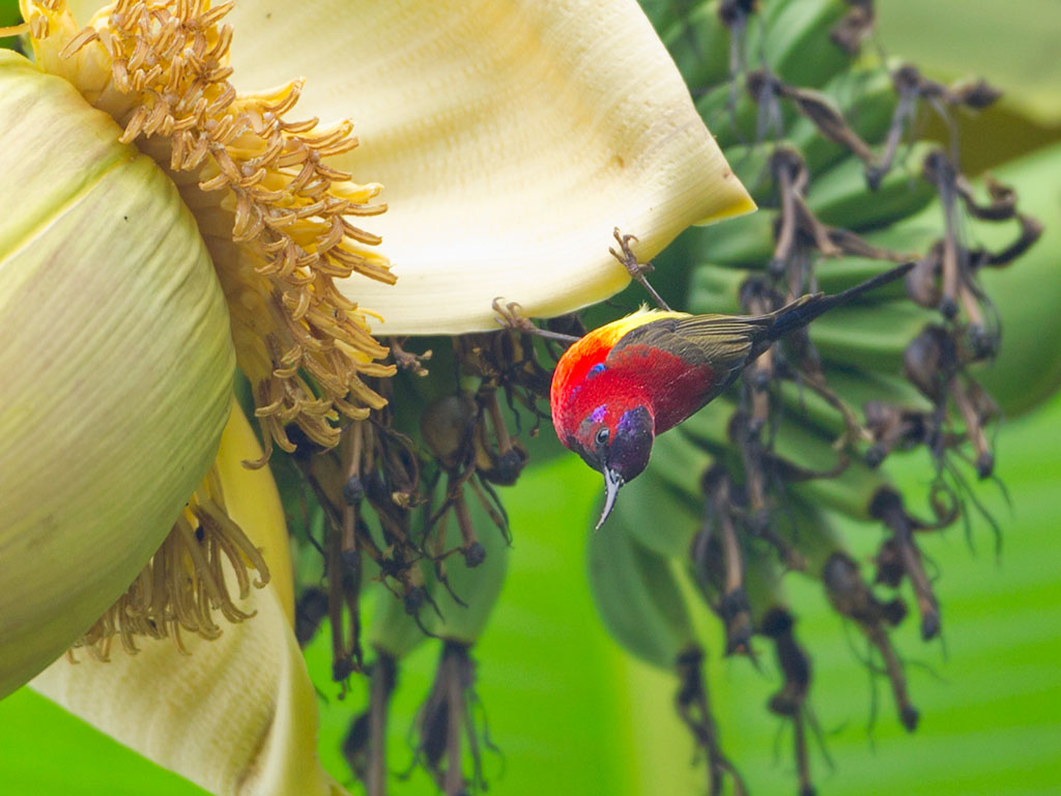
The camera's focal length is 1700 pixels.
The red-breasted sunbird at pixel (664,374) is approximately 3 centimeters in width.
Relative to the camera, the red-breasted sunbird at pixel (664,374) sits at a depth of 47 centimeters.
